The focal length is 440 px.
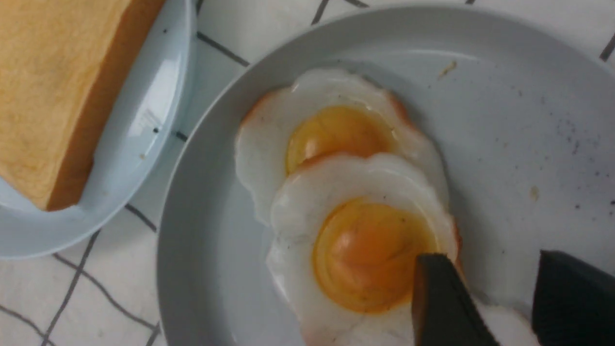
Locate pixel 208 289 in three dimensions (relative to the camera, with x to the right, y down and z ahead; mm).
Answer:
(-42, 49, 186)

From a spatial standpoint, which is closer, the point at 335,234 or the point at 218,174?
the point at 335,234

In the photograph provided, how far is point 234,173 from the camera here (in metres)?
0.178

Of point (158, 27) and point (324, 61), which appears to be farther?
point (158, 27)

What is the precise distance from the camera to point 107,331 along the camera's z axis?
205 millimetres

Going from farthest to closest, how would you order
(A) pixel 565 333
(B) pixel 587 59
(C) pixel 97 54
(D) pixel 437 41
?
(C) pixel 97 54
(D) pixel 437 41
(B) pixel 587 59
(A) pixel 565 333

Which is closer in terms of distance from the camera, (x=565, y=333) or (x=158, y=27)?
(x=565, y=333)

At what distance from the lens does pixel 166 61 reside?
0.616ft

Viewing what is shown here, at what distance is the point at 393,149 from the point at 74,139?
12.9 centimetres

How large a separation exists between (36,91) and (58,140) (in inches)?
0.88

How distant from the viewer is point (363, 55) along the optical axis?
163mm

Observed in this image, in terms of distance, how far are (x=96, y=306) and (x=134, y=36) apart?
123mm

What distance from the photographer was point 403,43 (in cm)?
15.9

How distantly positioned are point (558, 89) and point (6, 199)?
0.791 feet

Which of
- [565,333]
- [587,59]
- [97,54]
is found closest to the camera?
[565,333]

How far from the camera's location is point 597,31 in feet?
0.481

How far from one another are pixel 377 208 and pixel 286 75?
2.37 inches

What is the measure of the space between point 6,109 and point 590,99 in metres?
0.224

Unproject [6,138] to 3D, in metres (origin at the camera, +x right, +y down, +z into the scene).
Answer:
(-0.129, -0.015, 0.192)

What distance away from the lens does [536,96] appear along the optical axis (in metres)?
0.150

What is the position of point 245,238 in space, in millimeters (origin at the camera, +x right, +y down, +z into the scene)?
(-26, 27, 182)

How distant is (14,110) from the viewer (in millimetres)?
189

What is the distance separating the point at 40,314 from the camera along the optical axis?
0.704 ft
